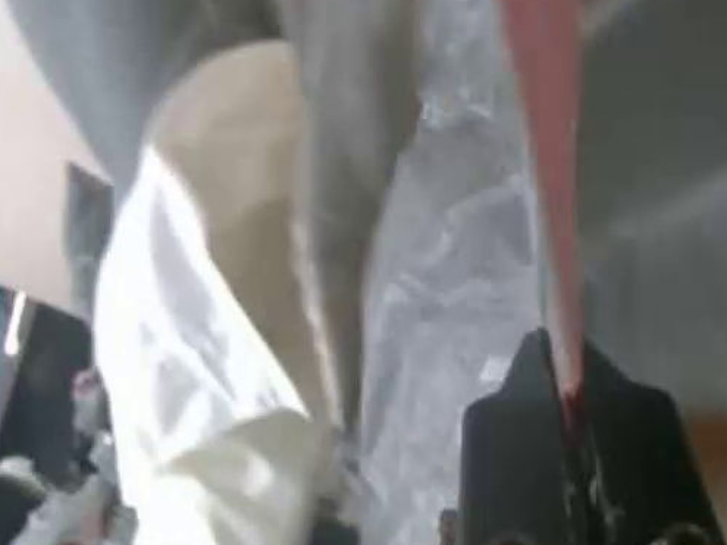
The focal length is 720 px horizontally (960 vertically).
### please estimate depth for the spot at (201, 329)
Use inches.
17.0 in

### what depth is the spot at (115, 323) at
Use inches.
19.4 in

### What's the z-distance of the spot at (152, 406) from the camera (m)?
0.482 m

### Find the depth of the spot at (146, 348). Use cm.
47.0 cm

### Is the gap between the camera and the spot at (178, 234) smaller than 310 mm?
no

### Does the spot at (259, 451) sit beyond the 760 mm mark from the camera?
no

